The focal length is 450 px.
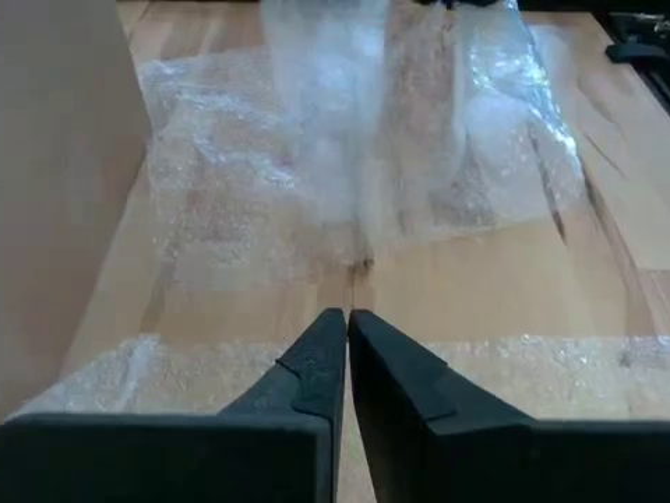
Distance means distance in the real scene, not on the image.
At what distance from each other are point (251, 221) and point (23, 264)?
0.150 metres

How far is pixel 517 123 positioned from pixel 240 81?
257 mm

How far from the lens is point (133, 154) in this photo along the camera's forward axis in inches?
13.07

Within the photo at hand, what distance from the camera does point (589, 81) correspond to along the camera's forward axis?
1.522 ft

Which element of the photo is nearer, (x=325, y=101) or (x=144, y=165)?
(x=144, y=165)

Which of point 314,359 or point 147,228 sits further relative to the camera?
point 147,228

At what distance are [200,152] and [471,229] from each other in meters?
0.218

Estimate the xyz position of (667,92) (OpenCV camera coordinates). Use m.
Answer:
(0.316, -0.151, 0.455)

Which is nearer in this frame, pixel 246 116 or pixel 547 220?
pixel 547 220

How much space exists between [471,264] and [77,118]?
0.259 meters

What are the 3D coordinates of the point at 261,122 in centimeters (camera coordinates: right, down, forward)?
(-6.5, -11.3, 39.3)

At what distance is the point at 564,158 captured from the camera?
1.263 ft

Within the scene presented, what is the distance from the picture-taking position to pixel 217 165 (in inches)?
13.92

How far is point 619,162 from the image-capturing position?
1.261 ft

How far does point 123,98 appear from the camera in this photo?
1.019ft

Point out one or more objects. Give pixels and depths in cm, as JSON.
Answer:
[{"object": "bubble wrap", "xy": [365, 154], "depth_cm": 37.4}]

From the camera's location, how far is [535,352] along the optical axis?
269 mm

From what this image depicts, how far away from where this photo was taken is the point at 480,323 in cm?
28.0
